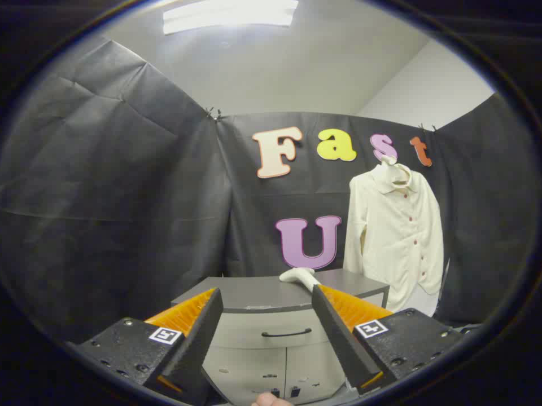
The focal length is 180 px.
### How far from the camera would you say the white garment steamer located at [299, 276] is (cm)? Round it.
46 centimetres

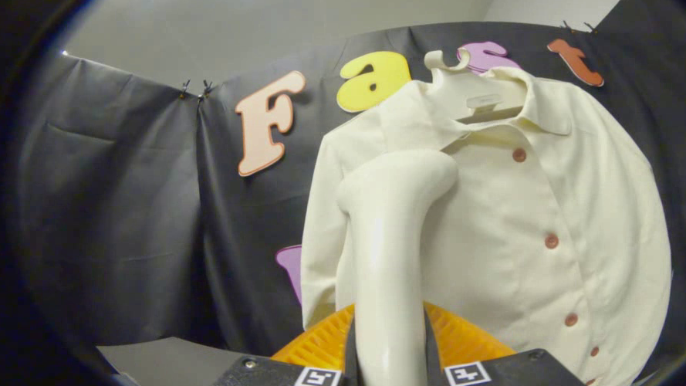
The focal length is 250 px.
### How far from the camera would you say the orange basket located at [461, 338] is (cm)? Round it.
8 centimetres

